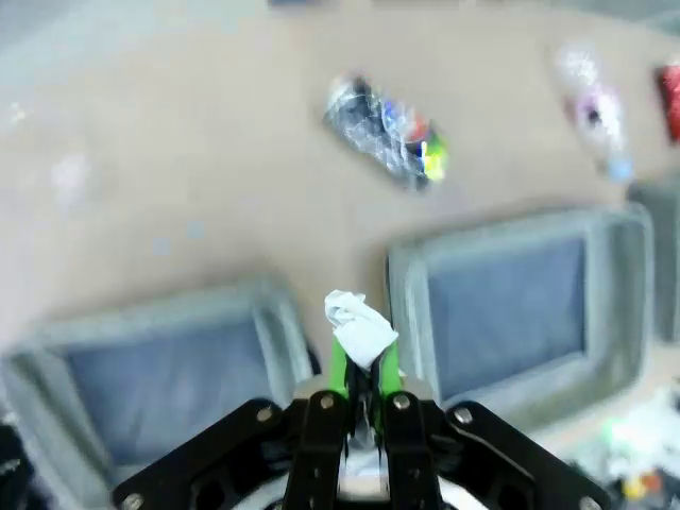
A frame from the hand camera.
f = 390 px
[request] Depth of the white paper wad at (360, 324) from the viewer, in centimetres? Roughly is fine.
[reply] 14 cm
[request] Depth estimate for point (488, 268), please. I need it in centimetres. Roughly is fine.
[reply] 37 cm
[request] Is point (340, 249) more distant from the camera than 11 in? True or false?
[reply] True
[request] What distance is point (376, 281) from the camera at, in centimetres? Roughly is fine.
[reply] 36 cm
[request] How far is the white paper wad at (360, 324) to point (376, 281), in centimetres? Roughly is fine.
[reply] 23 cm
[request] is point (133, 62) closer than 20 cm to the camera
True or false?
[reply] False
